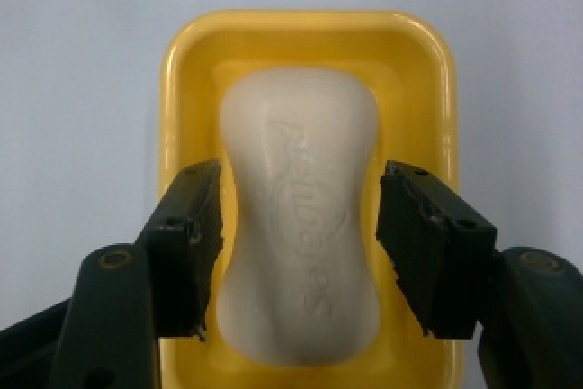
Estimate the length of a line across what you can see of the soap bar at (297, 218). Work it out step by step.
Physical size ≈ 7.3 cm
Opposite edges: (297, 67), (297, 364)
Size in the image = 364 − 67 = 297 px
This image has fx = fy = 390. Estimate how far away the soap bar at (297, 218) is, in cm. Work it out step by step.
Depth = focal length × physical size / size in the image = 390 × 7.3 / 297 = 9.6 cm
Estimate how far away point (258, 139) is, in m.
0.094
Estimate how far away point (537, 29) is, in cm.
16.0
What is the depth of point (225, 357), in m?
0.115
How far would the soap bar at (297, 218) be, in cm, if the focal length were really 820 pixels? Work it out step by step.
Depth = focal length × physical size / size in the image = 820 × 7.3 / 297 = 20.2 cm
